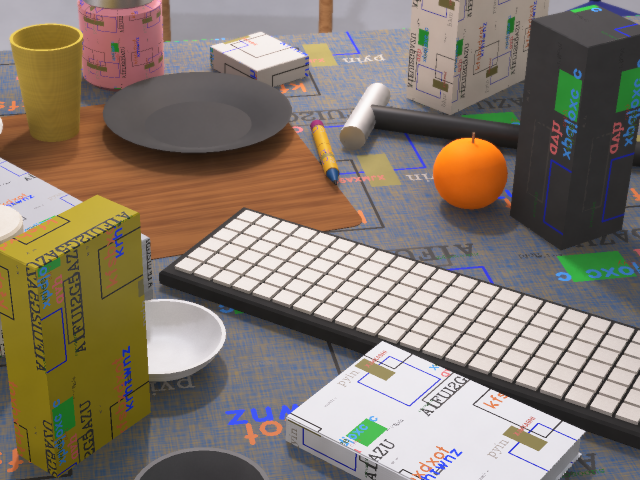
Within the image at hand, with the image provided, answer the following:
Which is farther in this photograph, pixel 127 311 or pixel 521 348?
pixel 521 348

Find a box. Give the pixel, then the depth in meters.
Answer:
(260, 59), 1.442 meters

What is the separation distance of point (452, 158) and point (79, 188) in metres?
0.350

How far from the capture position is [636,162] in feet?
4.220

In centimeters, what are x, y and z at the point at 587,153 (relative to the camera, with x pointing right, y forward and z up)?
(22.8, 111.7, 7.4)

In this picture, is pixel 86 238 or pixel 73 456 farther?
pixel 73 456

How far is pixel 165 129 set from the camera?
52.62 inches

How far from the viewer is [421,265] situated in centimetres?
109.7

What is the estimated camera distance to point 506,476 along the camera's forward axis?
86.6 centimetres

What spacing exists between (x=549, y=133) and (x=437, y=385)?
28.9 cm

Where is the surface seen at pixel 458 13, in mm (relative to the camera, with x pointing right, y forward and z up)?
(141, 1332, 230)

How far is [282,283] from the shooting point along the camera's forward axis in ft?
3.505

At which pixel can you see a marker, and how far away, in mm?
[325,151], 1281 mm

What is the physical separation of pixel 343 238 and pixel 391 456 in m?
0.298

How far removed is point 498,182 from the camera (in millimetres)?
1188

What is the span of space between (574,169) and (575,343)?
0.180m

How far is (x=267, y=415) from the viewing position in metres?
0.949

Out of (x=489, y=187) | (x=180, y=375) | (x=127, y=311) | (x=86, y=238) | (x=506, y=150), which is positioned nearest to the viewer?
(x=86, y=238)

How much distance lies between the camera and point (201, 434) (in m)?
0.929
